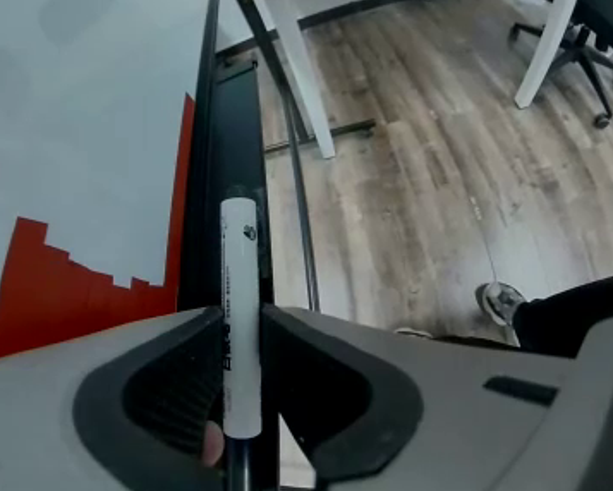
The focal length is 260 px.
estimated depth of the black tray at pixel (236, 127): 15.4 cm
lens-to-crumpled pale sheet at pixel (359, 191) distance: No crumpled pale sheet in view
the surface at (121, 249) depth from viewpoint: 8.7 cm
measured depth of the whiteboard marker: 11.9 cm
